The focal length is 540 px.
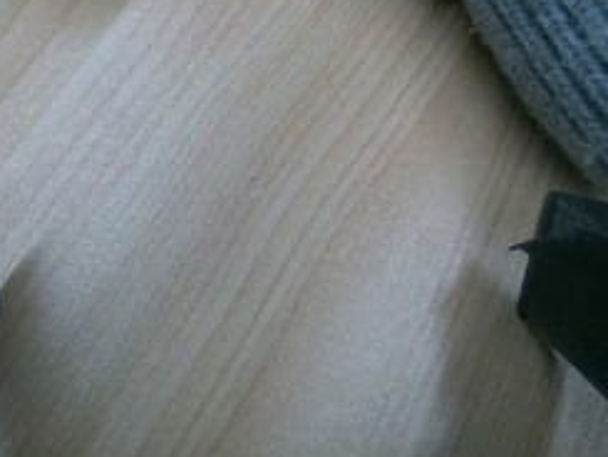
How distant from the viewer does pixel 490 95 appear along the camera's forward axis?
0.395 feet

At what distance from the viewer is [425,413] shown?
9.3cm

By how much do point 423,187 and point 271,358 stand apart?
1.76 inches

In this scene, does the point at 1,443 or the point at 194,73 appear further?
the point at 194,73

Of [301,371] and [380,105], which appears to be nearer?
[301,371]

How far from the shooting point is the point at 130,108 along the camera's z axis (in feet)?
0.349

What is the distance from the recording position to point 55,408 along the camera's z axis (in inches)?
3.30

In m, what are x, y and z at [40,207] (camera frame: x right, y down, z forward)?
(-0.050, -0.004, 0.096)

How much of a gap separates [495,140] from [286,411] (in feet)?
0.225

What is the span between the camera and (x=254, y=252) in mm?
99

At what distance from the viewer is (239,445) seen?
0.284 ft

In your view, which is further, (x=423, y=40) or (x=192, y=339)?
(x=423, y=40)

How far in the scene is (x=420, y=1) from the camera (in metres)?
0.128

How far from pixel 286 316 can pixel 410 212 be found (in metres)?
0.032

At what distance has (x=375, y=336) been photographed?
0.097 meters

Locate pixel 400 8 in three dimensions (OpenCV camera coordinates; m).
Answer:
(0.021, -0.050, 0.126)

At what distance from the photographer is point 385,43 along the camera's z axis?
122 millimetres

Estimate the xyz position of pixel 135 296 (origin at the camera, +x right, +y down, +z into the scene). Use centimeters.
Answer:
(-3.0, 1.2, 9.3)

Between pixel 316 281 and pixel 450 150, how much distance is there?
0.130 ft

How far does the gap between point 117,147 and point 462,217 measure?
68 mm

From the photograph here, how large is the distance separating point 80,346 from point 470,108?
91 mm
